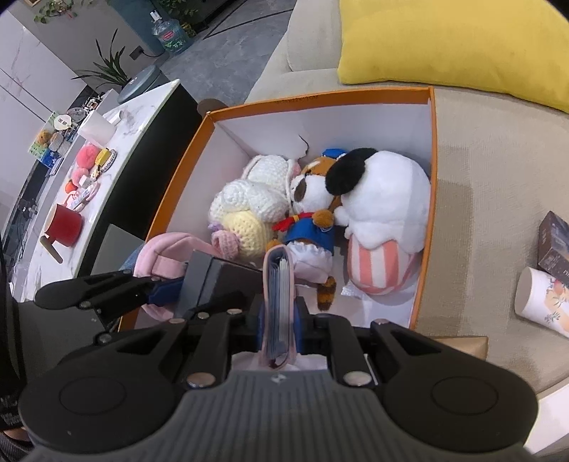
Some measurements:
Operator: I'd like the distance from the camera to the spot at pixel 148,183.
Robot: 68.7 cm.
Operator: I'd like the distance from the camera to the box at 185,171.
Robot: 24.3 cm.
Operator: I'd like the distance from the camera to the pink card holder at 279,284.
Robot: 14.9 cm.
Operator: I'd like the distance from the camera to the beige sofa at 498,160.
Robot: 21.6 cm.
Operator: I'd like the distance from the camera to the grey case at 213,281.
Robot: 18.1 cm.
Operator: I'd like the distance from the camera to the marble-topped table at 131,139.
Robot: 62.1 cm.
